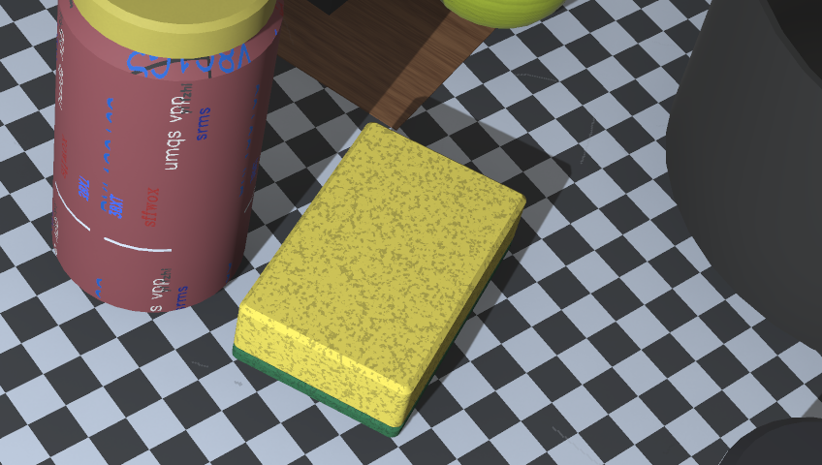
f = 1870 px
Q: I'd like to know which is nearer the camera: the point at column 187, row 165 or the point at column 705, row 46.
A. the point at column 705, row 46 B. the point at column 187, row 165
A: B
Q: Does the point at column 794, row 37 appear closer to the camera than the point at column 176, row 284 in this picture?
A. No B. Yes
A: A
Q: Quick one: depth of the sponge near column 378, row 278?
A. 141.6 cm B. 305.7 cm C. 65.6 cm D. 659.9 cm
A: C
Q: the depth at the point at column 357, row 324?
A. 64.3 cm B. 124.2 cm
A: A
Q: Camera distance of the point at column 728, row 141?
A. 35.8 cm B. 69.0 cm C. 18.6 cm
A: B
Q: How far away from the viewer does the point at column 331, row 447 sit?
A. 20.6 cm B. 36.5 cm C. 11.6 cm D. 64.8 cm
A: D
